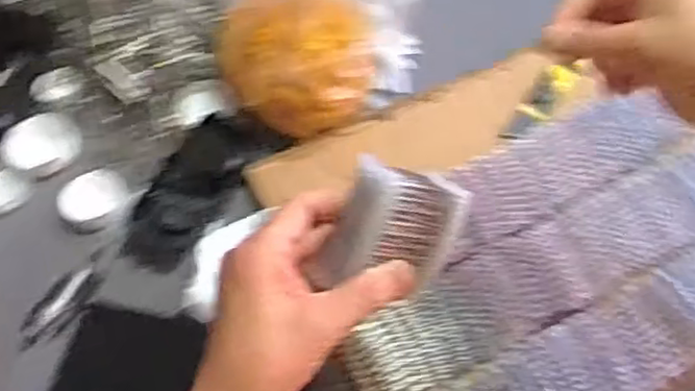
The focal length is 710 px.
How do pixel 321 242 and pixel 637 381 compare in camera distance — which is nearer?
pixel 321 242

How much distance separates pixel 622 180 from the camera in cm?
51.7

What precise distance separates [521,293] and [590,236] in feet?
0.224

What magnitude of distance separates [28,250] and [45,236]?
16 mm

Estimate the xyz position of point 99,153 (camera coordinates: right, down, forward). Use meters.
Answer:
(-0.195, -0.032, 0.580)

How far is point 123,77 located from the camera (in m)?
0.570

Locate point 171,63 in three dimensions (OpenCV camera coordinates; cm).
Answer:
(-13.8, -10.4, 57.7)

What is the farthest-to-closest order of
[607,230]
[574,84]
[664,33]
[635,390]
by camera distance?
[574,84] → [607,230] → [635,390] → [664,33]

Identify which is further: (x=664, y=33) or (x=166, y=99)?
(x=166, y=99)

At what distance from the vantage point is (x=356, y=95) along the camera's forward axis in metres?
0.545

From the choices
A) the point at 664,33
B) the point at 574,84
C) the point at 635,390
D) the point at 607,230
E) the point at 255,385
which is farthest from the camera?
the point at 574,84

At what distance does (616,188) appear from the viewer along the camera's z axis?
0.515 meters

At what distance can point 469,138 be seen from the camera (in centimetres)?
55.1

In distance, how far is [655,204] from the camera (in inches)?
19.77

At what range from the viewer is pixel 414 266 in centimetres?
34.9

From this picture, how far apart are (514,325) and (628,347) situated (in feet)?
0.256

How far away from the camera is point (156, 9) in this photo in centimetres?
57.8

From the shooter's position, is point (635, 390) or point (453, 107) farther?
point (453, 107)

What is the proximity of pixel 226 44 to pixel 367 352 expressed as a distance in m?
0.264

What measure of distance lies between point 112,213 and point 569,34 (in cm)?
33.9

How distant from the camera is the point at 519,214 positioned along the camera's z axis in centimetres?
50.3

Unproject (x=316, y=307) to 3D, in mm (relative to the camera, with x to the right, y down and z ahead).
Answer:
(-14, 52, 327)

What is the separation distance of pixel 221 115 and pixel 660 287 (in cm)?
34.5
